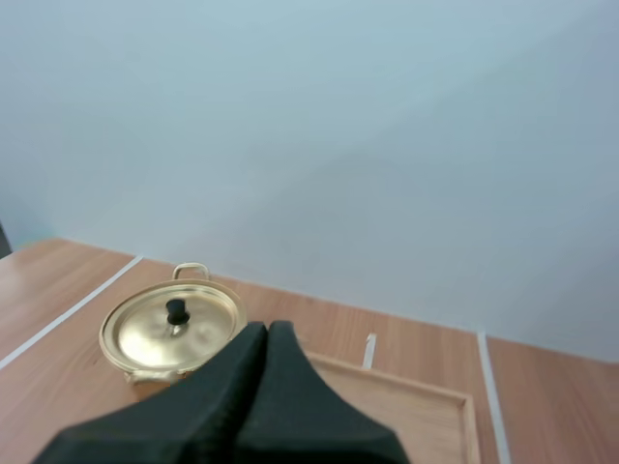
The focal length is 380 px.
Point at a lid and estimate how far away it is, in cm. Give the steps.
Position in the image: (172, 326)
Opposite edges: (116, 364), (228, 289)
Span in the image = √((228 − 116)² + (364 − 289)²) = 135 px
True span ≈ 16.6 cm
Depth = focal length × true span ÷ span in the image = 380 × 16.6 ÷ 135 = 46.7 cm
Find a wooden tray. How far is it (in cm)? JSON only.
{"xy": [430, 418], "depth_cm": 43.8}
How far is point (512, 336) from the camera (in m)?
0.576
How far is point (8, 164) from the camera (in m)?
0.689
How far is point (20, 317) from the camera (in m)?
0.548
